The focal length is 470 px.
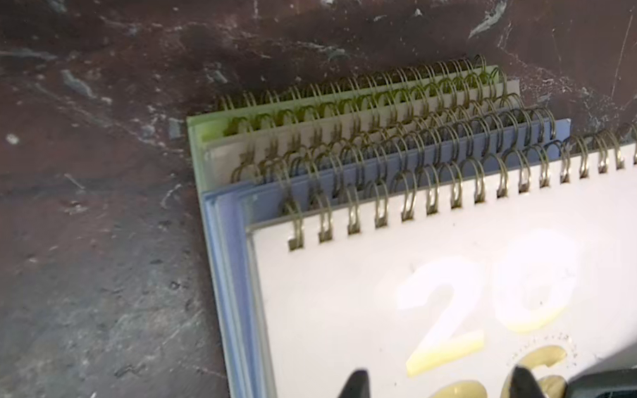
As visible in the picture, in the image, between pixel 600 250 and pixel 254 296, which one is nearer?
pixel 254 296

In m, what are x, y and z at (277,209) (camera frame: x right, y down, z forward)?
(-0.011, 0.002, 0.154)

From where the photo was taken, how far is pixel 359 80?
21.3 centimetres

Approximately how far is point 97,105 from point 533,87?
0.22 meters

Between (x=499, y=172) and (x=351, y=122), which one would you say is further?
(x=351, y=122)

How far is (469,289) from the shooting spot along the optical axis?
0.550 feet

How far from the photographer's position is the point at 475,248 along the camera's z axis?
0.16 metres

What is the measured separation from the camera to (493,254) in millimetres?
165

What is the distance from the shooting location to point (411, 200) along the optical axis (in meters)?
0.15

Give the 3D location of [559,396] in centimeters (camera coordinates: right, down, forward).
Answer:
(9.8, 7.6, 18.8)

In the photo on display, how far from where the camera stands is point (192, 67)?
187 millimetres

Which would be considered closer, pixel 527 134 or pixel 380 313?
pixel 380 313

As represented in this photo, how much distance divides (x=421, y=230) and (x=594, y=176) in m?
0.07

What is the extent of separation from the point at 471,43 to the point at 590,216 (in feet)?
0.36

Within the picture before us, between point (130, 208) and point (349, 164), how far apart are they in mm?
80

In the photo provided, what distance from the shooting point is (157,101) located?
18.6cm

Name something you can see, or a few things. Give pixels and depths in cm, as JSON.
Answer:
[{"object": "peach-pink calendar", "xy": [452, 285], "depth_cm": 16.5}]

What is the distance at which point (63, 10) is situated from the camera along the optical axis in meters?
0.17
